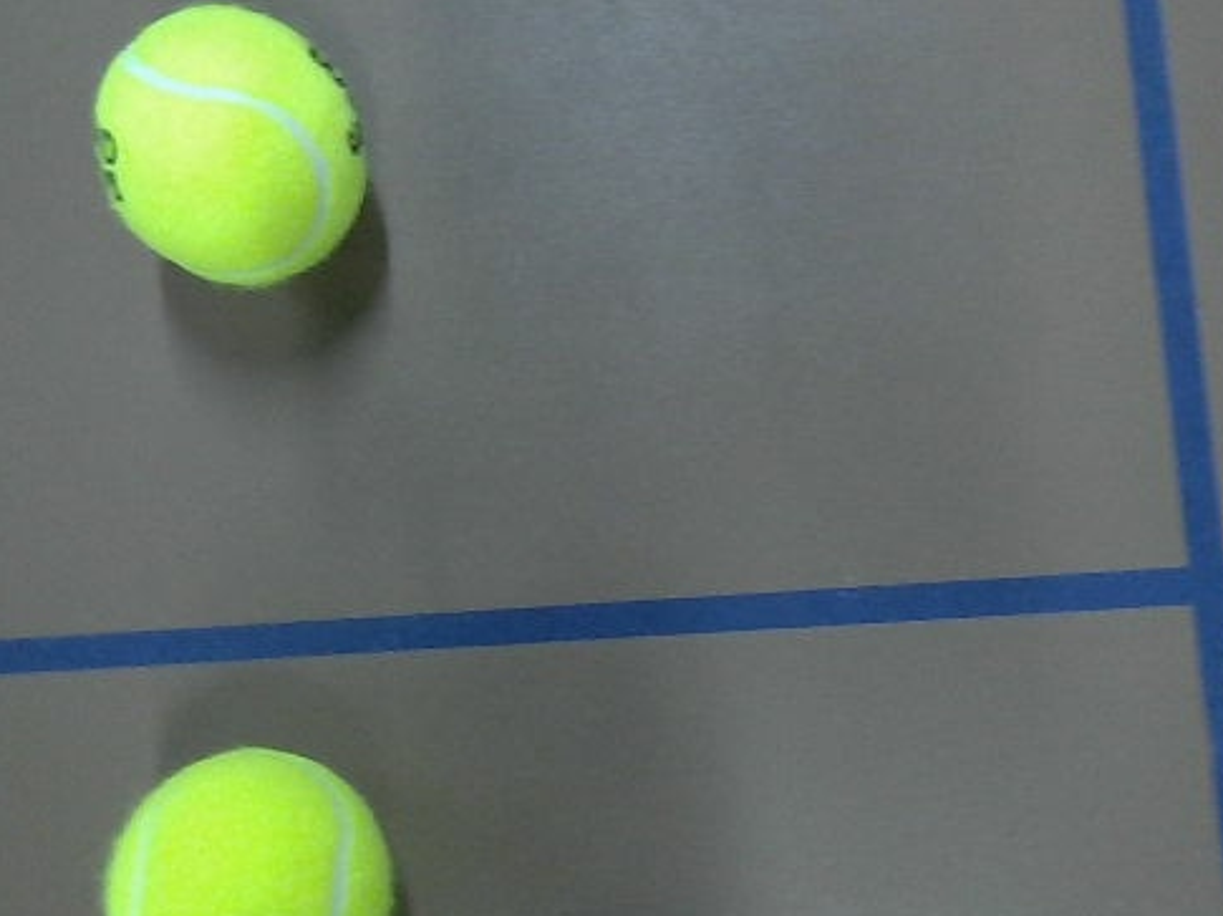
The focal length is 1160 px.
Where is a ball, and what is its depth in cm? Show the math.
Location: (225, 119)
Edge pixels: (139, 238), (321, 56)
Size in pixels = sqrt((321 - 139)^2 + (238 - 56)^2) = 257 px
True size: about 6.5 cm
Distance from the camera = focal length * true size / size in pixels = 1160 * 6.5 / 257 = 29.3 cm
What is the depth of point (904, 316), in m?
0.324
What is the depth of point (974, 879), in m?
0.314
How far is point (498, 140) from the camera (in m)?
0.336
